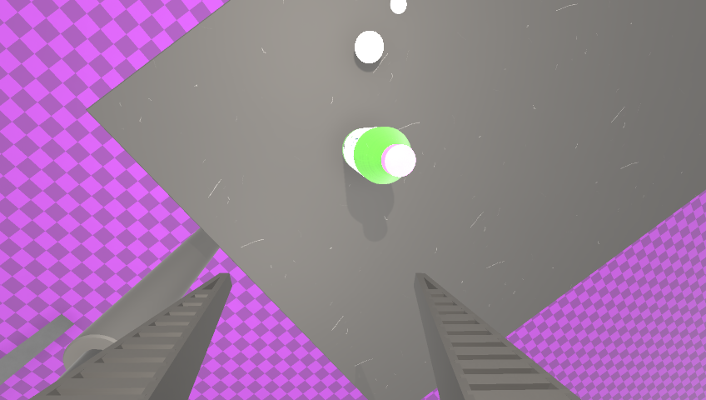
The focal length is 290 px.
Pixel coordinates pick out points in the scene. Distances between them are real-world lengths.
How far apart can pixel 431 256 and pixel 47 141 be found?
1466 millimetres

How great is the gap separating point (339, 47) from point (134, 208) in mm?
1215

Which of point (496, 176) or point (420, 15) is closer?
point (420, 15)

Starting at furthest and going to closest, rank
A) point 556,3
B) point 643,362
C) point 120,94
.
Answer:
1. point 643,362
2. point 556,3
3. point 120,94

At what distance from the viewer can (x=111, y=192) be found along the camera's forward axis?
1.17 metres

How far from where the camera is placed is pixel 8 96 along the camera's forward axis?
3.433ft

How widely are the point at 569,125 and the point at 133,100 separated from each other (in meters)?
0.68

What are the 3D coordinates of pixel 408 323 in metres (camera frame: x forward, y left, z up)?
(0.535, -0.103, -0.230)

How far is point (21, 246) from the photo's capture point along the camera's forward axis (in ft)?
3.82

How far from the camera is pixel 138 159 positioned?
1.321ft

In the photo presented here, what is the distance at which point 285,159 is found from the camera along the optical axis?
43.4cm

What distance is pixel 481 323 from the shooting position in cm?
11.4

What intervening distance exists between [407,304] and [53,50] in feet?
4.84

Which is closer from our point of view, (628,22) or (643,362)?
(628,22)

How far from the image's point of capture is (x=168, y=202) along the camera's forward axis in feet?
3.98

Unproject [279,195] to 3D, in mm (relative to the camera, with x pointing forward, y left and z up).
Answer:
(444, 114, 7)

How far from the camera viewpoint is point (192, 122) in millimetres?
403

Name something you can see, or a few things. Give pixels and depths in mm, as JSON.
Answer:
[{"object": "ball", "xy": [369, 47], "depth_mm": 380}, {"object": "bottle", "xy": [374, 152], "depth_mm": 293}, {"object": "coin", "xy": [398, 6], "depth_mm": 408}]
